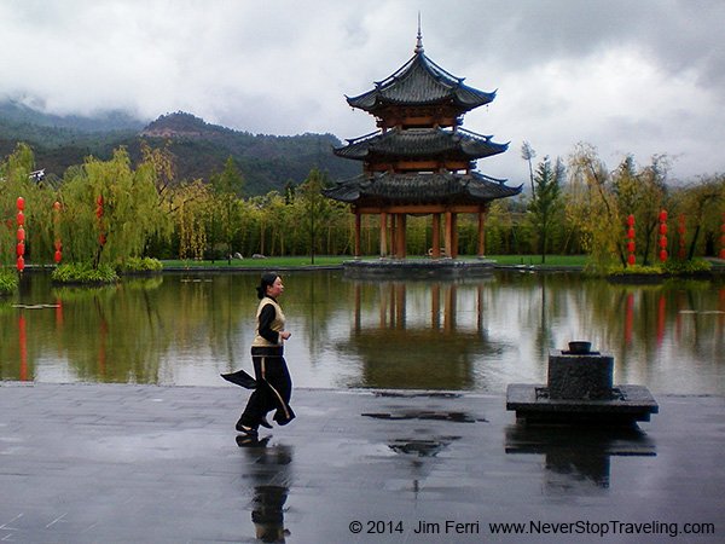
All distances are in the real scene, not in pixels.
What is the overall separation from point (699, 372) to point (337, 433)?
18.5 ft

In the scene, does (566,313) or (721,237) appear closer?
(566,313)

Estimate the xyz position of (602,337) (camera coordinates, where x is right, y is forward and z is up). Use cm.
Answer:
(393, 1373, -108)

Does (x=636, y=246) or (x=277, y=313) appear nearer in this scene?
(x=277, y=313)

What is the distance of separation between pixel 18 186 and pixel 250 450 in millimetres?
24710

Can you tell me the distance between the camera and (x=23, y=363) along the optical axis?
11320 millimetres

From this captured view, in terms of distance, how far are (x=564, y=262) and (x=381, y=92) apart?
1339 cm

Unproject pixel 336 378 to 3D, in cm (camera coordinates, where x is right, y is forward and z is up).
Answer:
(-31, 1010, -129)

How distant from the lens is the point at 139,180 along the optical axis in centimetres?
3188

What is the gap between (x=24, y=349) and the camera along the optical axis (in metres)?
12.7

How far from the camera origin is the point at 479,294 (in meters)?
24.6

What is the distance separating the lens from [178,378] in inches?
396

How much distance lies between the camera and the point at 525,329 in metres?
15.3

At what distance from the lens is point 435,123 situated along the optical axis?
38781 millimetres

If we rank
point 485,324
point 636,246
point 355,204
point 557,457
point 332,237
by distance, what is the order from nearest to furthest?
point 557,457 → point 485,324 → point 636,246 → point 355,204 → point 332,237

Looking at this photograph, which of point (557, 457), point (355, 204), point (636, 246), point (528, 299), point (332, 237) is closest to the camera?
point (557, 457)

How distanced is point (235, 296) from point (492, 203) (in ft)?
131

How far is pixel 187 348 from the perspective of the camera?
41.8 feet

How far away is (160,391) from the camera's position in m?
8.44

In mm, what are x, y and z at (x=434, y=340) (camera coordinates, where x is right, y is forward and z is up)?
(1185, 13812, -1125)

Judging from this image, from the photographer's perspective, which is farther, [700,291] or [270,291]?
[700,291]

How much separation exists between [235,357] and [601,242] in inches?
889

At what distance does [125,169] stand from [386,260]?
37.9ft
